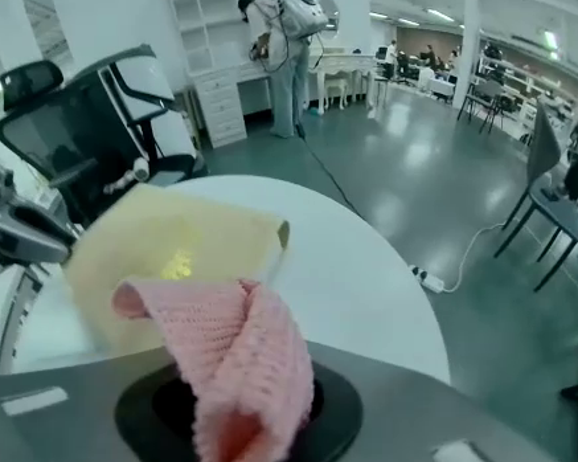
Give me the range from the camera to pixel <251, 193>. Use metres. Return JSON.
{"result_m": 0.30}
Of pixel <253, 89> and the book @ <167, 252>, which lies nearer to the camera? Return JSON.
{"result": "book @ <167, 252>"}
Compare pixel <332, 192> with pixel <99, 74>: which one is closer to the camera? Return JSON.
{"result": "pixel <99, 74>"}
Depth of pixel <251, 174> from the viewer? Use metres. Return JSON.
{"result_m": 1.62}
How far is pixel <167, 56> from where the picture was taken? Use metres. Return JSON.
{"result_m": 1.50}
What's the z-distance of pixel <398, 102> from the camera? Use metres. Return JSON.
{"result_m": 3.10}
